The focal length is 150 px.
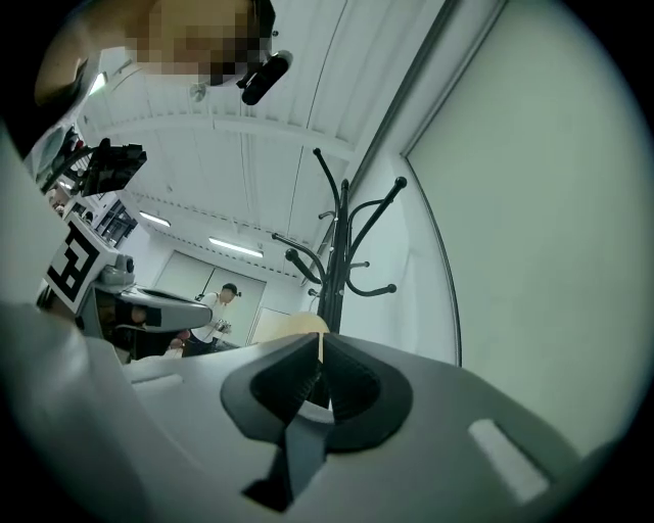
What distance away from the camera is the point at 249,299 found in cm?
406.1

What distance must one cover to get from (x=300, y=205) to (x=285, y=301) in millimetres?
2899

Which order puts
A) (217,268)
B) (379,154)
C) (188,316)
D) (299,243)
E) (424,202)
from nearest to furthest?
(188,316), (424,202), (379,154), (299,243), (217,268)

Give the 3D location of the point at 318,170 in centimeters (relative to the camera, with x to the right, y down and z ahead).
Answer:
(-9.1, -103.2, 163.9)

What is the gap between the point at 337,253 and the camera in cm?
36.0

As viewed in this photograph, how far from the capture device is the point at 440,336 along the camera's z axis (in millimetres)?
389

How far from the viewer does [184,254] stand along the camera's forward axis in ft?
13.27

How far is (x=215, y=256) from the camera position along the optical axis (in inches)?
166.55

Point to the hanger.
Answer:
[339, 255]

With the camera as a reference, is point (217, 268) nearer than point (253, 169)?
No

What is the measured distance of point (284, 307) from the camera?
159.70 inches

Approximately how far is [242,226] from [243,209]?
0.48 metres

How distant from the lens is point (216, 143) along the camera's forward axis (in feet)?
4.59

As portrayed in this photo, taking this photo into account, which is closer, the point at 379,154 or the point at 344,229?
the point at 344,229

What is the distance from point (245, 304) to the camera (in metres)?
3.97

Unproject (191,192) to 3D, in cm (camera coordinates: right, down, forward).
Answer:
(-244.1, -121.1, 214.5)

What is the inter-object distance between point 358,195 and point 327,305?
143.5cm

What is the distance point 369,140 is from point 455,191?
3.033 feet
